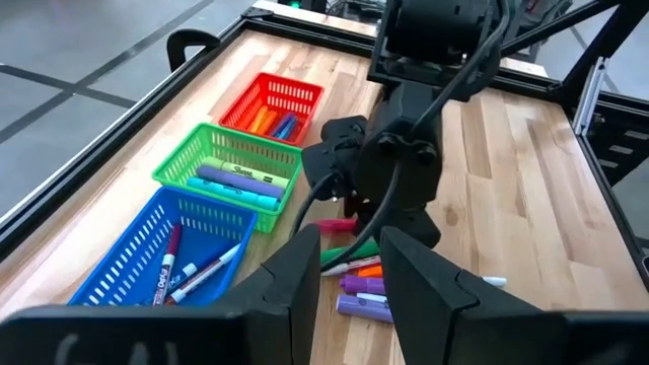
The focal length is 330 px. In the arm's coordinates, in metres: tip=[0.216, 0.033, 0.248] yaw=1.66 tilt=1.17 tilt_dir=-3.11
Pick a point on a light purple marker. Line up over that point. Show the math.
Light purple marker: at (352, 305)
Going straight down, the gripper lands: below the picture
Offset right in the picture ≈ 0.044 m
Offset up in the picture ≈ 0.095 m
Picture right, in the arm's axes = (cos(yaw), sin(yaw)) = (cos(1.66), sin(1.66)) = (-0.089, 0.996)
Picture up, in the arm's axes = (-sin(yaw), cos(yaw)) = (-0.996, -0.089)
Move = offset right · picture right + offset up · picture up = 0.044 · (-0.089, 0.996) + 0.095 · (-0.996, -0.089) = (-0.099, 0.035) m
New position = tip + move = (0.216, 0.033) + (-0.099, 0.035) = (0.117, 0.068) m
Length of the move = √((-0.099)² + 0.035²) = 0.105 m
Lined up already (within 0.02 m)? 0.105 ≥ 0.02, so no
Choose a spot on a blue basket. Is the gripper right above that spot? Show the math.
Blue basket: at (217, 222)
Going straight down, the gripper lands: below the picture
Offset right in the picture ≈ -0.109 m
Offset up in the picture ≈ 0.173 m
Picture right, in the arm's axes = (cos(yaw), sin(yaw)) = (cos(1.66), sin(1.66)) = (-0.089, 0.996)
Picture up, in the arm's axes = (-sin(yaw), cos(yaw)) = (-0.996, -0.089)
Move = offset right · picture right + offset up · picture up = -0.109 · (-0.089, 0.996) + 0.173 · (-0.996, -0.089) = (-0.163, -0.124) m
New position = tip + move = (0.216, 0.033) + (-0.163, -0.124) = (0.053, -0.091) m
Length of the move = √((-0.163)² + (-0.124)²) = 0.205 m
Lined up (within 0.02 m)? 0.205 ≥ 0.02, so no
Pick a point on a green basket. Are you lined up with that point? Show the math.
Green basket: at (250, 151)
Going straight down, the gripper lands: below the picture
Offset right in the picture ≈ -0.089 m
Offset up in the picture ≈ 0.285 m
Picture right, in the arm's axes = (cos(yaw), sin(yaw)) = (cos(1.66), sin(1.66)) = (-0.089, 0.996)
Picture up, in the arm's axes = (-sin(yaw), cos(yaw)) = (-0.996, -0.089)
Move = offset right · picture right + offset up · picture up = -0.089 · (-0.089, 0.996) + 0.285 · (-0.996, -0.089) = (-0.276, -0.114) m
New position = tip + move = (0.216, 0.033) + (-0.276, -0.114) = (-0.060, -0.081) m
Length of the move = √((-0.276)² + (-0.114)²) = 0.299 m
Lined up (within 0.02 m)? 0.299 ≥ 0.02, so no
